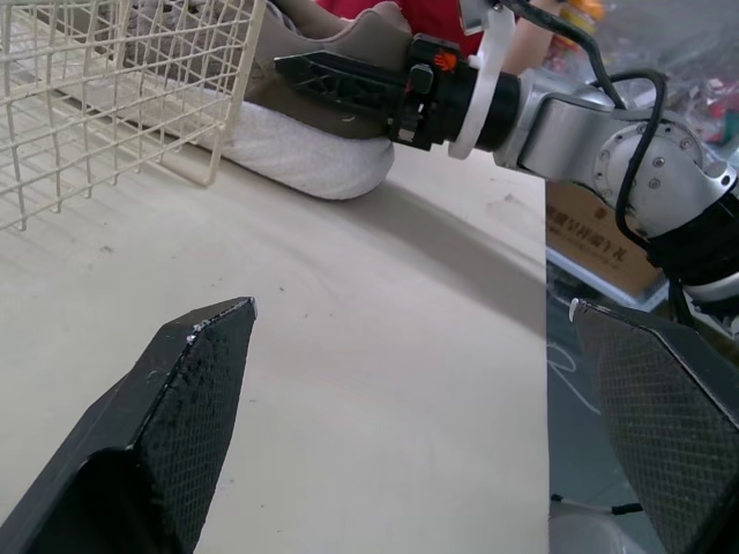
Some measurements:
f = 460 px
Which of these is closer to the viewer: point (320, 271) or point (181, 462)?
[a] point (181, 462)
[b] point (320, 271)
[a]
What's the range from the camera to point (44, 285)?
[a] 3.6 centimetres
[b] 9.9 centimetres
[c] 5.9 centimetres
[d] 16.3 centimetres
[d]
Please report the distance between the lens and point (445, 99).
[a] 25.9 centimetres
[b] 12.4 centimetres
[a]
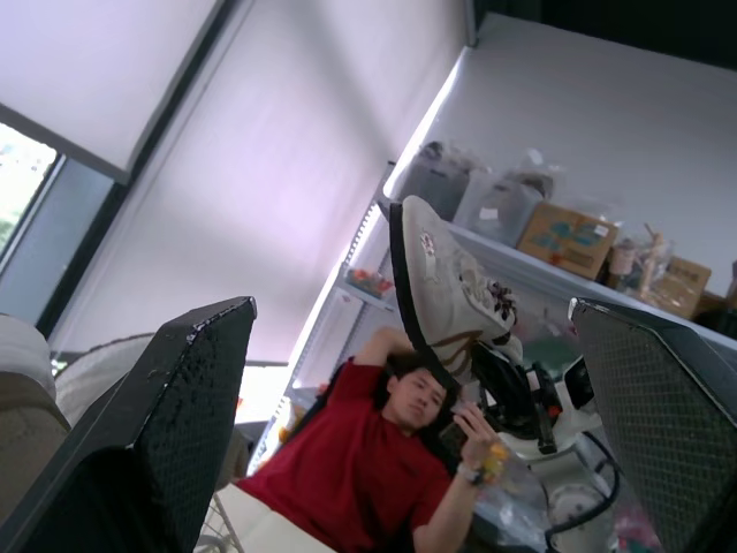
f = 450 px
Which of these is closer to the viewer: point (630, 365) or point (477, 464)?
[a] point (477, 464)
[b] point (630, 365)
[b]
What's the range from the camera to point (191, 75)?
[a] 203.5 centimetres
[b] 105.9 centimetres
[b]
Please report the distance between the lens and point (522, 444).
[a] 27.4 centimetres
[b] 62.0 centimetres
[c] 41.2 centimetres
[c]
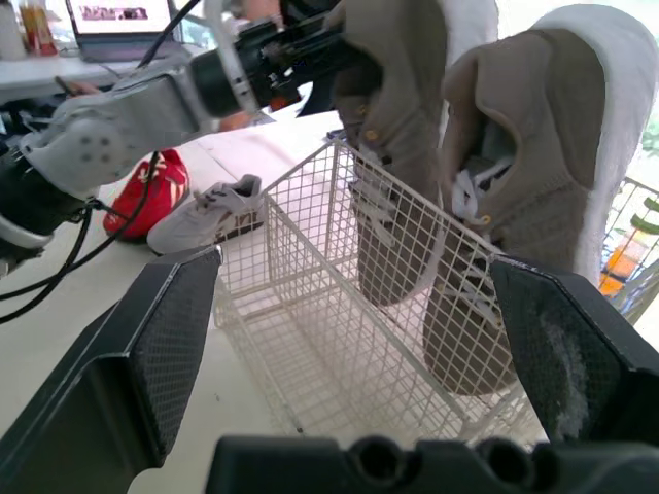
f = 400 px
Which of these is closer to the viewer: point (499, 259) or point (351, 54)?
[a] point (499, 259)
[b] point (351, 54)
[a]
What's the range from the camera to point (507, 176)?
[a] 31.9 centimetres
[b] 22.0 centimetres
[b]
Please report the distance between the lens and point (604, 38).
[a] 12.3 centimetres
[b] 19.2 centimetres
[b]
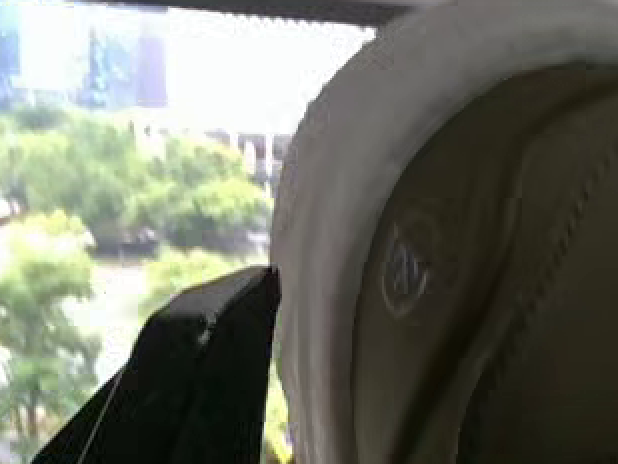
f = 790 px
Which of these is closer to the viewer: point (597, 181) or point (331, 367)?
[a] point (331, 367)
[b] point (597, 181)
[b]
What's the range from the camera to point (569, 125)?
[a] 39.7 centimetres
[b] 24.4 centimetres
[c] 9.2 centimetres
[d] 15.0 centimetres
[c]
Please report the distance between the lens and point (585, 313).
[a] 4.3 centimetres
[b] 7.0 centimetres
[b]
